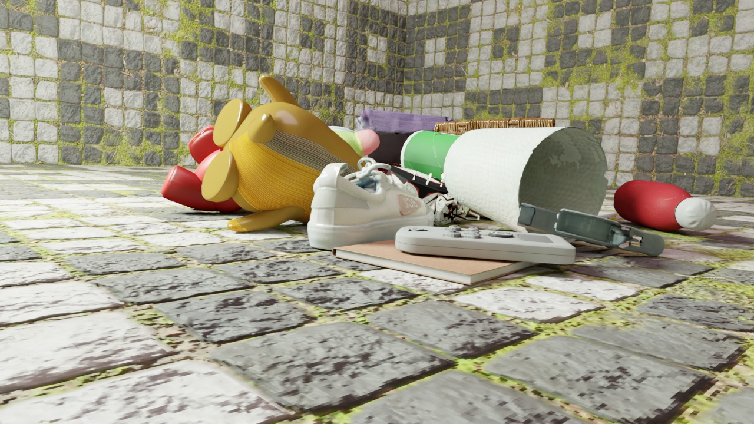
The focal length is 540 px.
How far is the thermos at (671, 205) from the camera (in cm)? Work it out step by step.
Edges: (614, 197), (716, 217)
Physical size parallel to the image plane ≈ 15.9 cm
Apparent size = sqrt((716 - 614)^2 + (217 - 197)^2) = 104 px
Depth = focal length * physical size / apparent size = 540 * 15.9 / 104 = 82.6 cm
